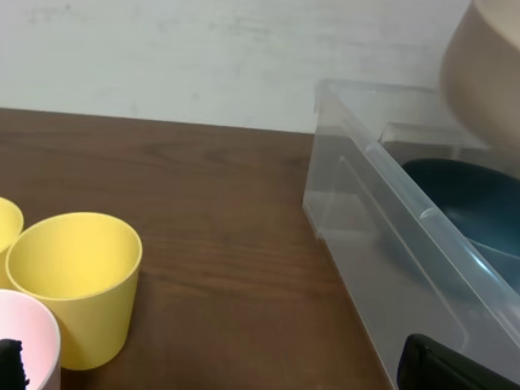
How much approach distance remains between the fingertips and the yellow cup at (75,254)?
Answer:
16.4 cm
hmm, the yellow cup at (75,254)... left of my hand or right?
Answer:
Left
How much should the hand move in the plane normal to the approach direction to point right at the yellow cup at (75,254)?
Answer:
8.9 cm to the left and 7.1 cm down
